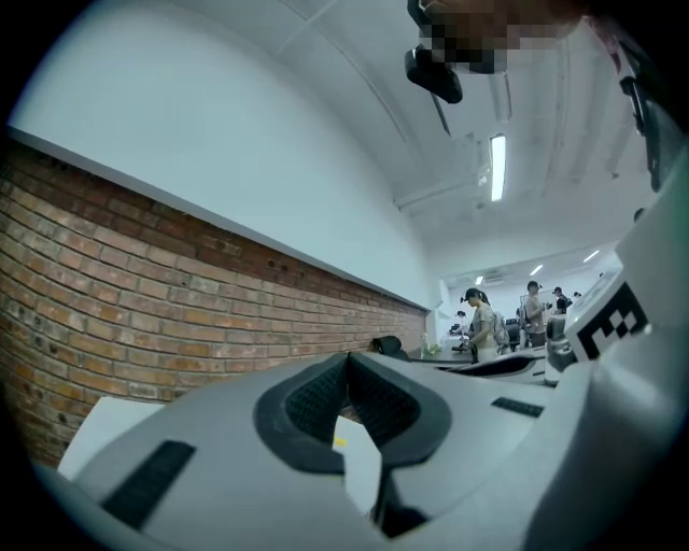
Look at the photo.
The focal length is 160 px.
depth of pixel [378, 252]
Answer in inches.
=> 53.7 inches
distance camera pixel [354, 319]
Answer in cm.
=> 117.0 centimeters
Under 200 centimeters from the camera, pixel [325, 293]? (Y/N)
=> Y
